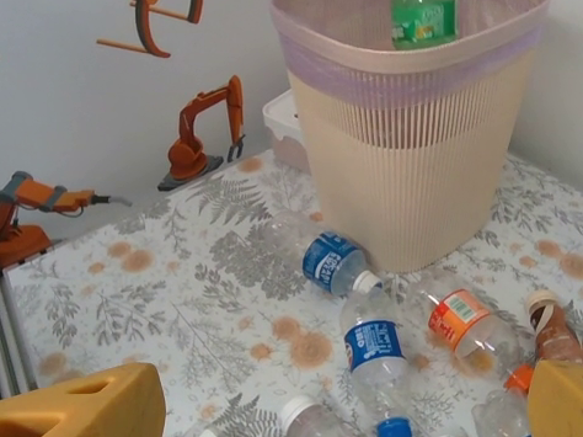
To list the blue label located at (370, 340) ahead of the brown bottle located at (556, 340) when naming things across the image from one edge to the other, which edge, right or left, do you begin at? Return JSON. Answer: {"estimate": "left"}
Suppose someone exchanges the positions of the blue label located at (370, 340) and the brown bottle located at (556, 340); where would the blue label located at (370, 340) sit relative to the brown bottle located at (556, 340) in the photo, right or left? Return JSON. Answer: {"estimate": "right"}
When the gripper slides sideways to push the orange label located at (460, 309), which side of the gripper trails, left or right, from the camera's view? Return JSON. Answer: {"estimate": "left"}
